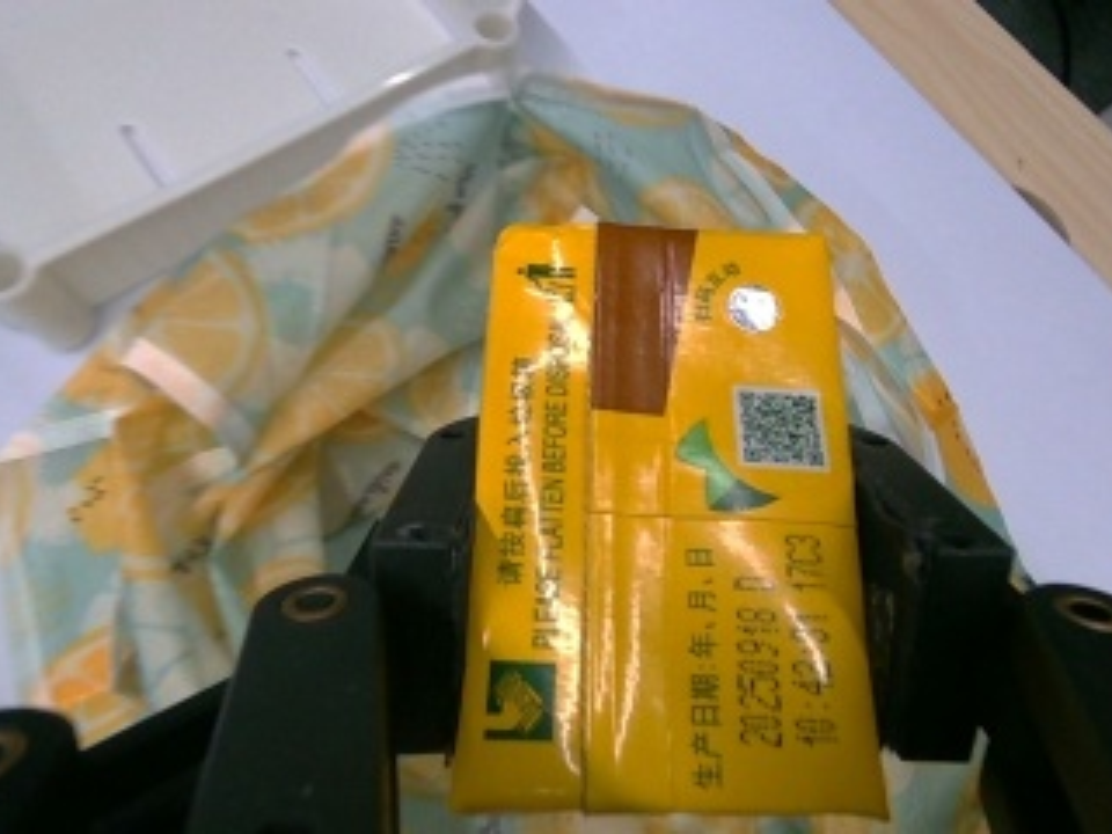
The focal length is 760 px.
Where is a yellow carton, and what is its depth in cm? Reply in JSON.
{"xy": [613, 498], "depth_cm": 7.5}
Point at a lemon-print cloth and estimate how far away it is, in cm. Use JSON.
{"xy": [192, 481], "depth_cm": 18.5}
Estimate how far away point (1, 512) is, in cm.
20.2
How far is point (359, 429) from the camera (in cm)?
22.4
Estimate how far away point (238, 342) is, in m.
0.172
